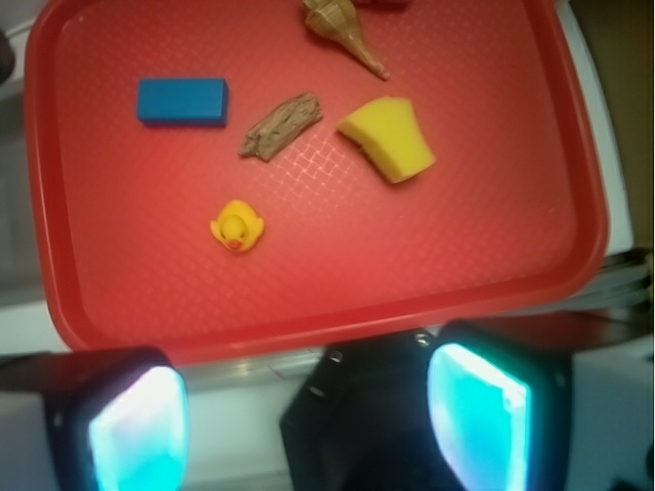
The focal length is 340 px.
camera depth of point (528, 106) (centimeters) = 24.2
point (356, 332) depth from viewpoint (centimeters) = 22.4
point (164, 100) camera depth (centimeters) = 22.0
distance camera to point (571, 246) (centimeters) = 24.0
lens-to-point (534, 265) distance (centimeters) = 24.0
